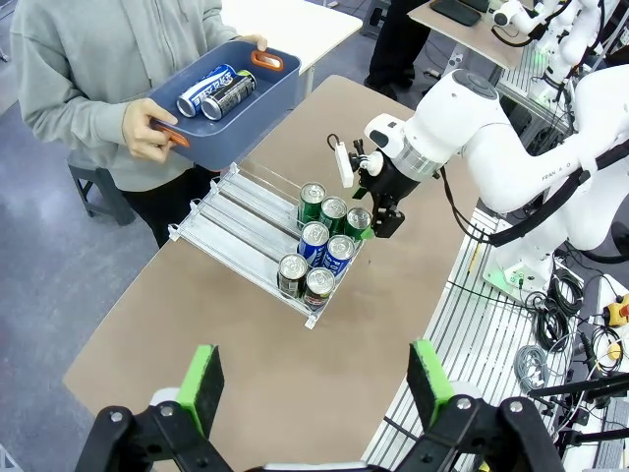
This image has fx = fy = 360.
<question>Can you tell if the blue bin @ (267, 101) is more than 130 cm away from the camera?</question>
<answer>no</answer>
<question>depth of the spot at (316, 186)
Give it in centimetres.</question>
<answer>70.3</answer>
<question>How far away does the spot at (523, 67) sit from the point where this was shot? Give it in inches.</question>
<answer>68.0</answer>
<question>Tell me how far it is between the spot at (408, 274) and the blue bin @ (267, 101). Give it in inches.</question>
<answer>19.1</answer>
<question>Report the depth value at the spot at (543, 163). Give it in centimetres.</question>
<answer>42.8</answer>
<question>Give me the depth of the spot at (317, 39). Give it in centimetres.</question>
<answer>122.3</answer>
